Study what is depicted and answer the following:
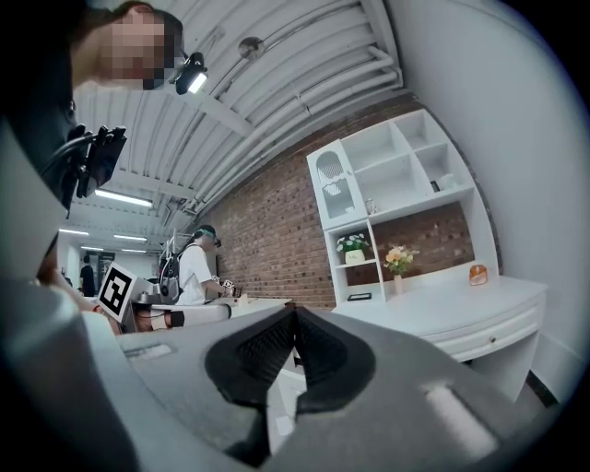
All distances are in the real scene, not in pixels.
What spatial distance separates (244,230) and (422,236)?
1991mm

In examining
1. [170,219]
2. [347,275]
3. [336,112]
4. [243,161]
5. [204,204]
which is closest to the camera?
[347,275]

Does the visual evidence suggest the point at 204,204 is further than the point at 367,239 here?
Yes

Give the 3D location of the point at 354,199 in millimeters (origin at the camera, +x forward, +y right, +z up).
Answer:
(824, 367, 237)

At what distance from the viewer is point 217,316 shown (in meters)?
0.163

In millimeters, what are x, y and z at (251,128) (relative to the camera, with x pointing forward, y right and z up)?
(1522, -591, 1434)

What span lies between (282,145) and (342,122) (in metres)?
0.791

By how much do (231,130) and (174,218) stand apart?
273.9 cm

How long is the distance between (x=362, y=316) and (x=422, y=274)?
0.640 meters

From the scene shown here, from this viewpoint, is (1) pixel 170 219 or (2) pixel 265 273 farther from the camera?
(1) pixel 170 219

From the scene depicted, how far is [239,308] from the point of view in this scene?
3.823ft

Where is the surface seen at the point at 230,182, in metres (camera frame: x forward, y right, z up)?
(2.017, -1.051, 0.879)

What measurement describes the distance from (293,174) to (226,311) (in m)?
1.606

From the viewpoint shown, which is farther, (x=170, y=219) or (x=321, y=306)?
(x=170, y=219)

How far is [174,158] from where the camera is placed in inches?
65.00

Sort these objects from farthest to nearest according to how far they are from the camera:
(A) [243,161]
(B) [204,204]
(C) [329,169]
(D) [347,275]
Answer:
(B) [204,204] > (A) [243,161] > (D) [347,275] > (C) [329,169]

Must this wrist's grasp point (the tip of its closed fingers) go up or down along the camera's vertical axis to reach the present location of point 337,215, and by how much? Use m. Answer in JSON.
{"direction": "up", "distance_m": 0.196}

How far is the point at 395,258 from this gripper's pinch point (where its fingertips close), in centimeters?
82.2

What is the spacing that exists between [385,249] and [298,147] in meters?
1.513

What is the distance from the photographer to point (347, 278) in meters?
1.087

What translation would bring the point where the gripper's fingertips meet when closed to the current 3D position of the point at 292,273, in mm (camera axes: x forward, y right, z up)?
(1298, -28, -319)

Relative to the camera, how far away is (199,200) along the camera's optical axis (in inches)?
94.17

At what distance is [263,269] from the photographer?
1.636 metres

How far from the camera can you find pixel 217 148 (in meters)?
1.777

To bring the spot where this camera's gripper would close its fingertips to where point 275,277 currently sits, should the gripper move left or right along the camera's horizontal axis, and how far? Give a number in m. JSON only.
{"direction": "left", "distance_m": 0.228}

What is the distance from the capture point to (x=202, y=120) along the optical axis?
1.267m

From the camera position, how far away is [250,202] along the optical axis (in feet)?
6.293
